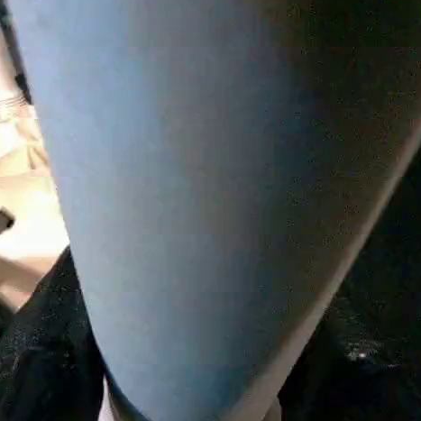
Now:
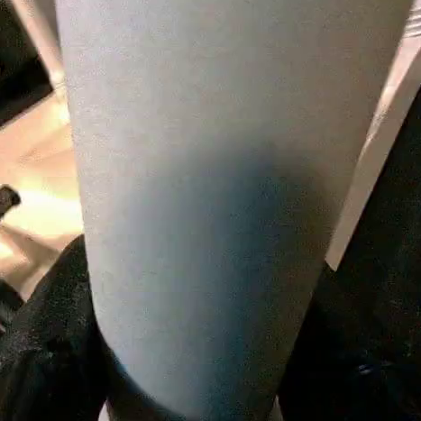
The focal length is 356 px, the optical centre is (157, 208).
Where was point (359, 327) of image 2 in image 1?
on the gripper
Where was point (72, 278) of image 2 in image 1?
on the gripper
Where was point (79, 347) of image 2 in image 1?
on the gripper
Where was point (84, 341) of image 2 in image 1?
on the gripper
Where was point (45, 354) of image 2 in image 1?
on the gripper
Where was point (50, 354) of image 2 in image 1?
on the gripper
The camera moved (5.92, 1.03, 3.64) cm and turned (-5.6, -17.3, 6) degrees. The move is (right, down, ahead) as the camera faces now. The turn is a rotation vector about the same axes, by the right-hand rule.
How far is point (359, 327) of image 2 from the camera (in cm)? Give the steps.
Same point in image 1: it moves with the camera, so can't triangulate
Depth ≈ 6.9 cm
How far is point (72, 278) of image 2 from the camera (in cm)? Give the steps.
Same point in image 1: it moves with the camera, so can't triangulate
Depth ≈ 7.8 cm
